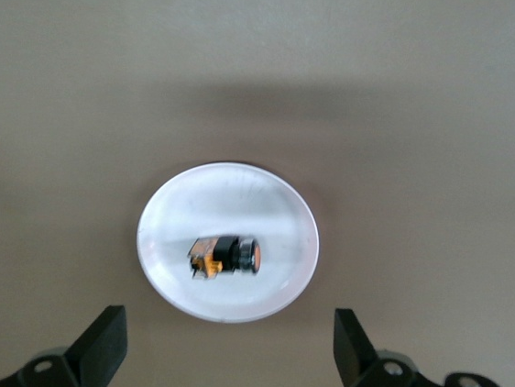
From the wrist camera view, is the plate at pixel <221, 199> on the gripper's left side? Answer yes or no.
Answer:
Yes.
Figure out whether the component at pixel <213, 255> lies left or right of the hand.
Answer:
Left.
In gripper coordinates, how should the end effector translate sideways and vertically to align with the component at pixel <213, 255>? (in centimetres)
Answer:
Left 3.1 cm / down 2.8 cm.
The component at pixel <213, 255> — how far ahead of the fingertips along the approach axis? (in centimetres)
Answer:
18.2 cm.
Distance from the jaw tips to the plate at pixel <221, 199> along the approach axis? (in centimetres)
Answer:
20.3 cm.
